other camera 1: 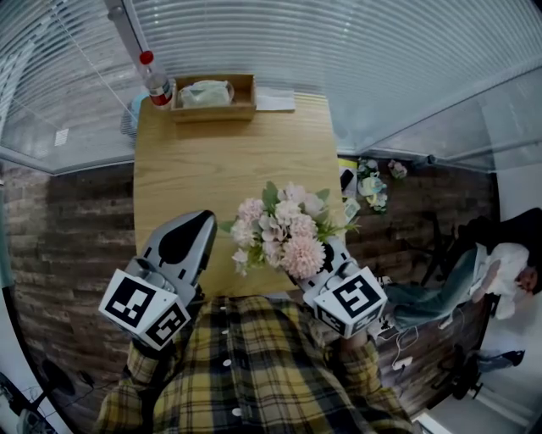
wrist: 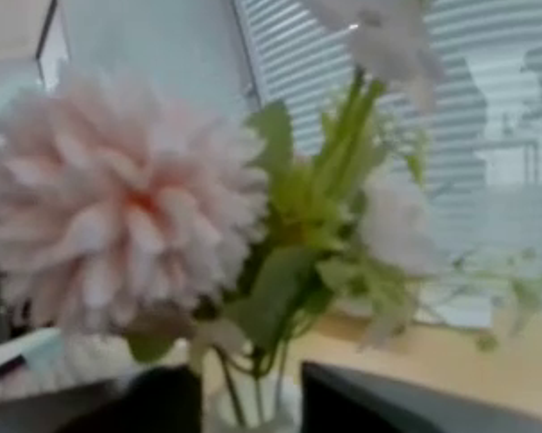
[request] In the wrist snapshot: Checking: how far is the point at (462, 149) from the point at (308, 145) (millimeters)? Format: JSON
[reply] {"estimate_mm": 288}
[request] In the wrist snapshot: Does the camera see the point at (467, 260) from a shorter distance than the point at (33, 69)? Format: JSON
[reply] {"estimate": true}
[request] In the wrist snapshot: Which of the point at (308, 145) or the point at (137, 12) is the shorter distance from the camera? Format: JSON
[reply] {"estimate": "point at (308, 145)"}
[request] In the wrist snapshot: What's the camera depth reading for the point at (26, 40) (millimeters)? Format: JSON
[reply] {"estimate_mm": 1479}
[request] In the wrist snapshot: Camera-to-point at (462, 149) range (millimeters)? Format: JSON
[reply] {"estimate_mm": 391}
